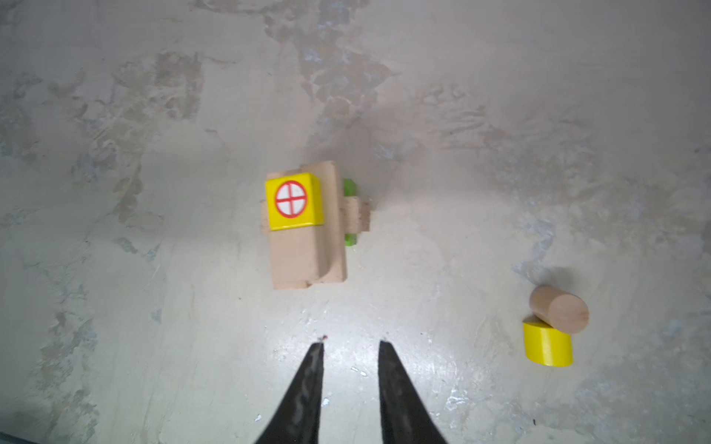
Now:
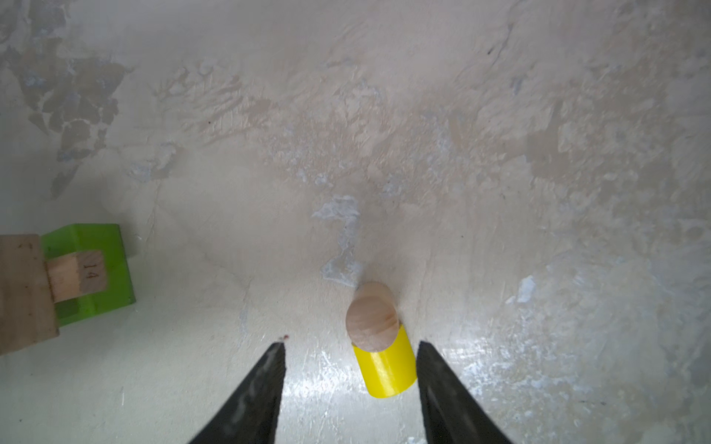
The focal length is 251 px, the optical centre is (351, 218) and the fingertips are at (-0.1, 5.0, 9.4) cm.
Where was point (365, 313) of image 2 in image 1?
[566, 305]
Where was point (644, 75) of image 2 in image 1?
out of view
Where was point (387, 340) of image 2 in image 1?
[577, 328]
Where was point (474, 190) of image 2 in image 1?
[651, 246]
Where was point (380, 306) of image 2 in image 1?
[579, 305]
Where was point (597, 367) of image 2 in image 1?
out of view
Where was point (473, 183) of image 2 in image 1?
[653, 241]
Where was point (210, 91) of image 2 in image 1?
[458, 110]
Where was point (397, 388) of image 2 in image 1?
[555, 362]
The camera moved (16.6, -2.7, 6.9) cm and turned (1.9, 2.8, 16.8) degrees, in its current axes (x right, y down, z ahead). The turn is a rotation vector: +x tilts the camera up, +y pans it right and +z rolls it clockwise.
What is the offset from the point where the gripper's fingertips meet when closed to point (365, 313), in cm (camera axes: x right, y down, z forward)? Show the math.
Same point in image 1: (566, 305)
Lens distortion: small
Without the rotation = (566, 305) rotated by (-1.9, -2.8, -16.8) degrees = (564, 248)
Disparity in x = 564 − 365 = 199 px
Pixels from centre = 564 − 351 = 213 px
Depth = (focal length × move right − pixels from centre × move ahead) / disparity = (251 × 16.6 − 213 × 6.9) / 199 = (4166.6 − 1469.7) / 199 = 2696.9 / 199 = 13.6 cm
Right of the camera ≈ 0.7 cm
Down from the camera ≈ 4.8 cm
From the fingertips = (right, down, depth) − fingertips = (0.7, 4.8, 13.6) − (-0.1, 5.0, 9.4) = (0.8, -0.2, 4.2) cm
Would the fingertips close on that exact spot? no
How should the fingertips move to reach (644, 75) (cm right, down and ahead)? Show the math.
Same point in image 1: out of view, so can't triangulate
Depth by eye ≈ 14.6 cm
Right of the camera ≈ 17.1 cm
Down from the camera ≈ -7.8 cm
From the fingertips = (right, down, depth) − fingertips = (17.1, -7.8, 14.6) − (-0.1, 5.0, 9.4) = (17.2, -12.8, 5.2) cm
Would the fingertips close on that exact spot? no
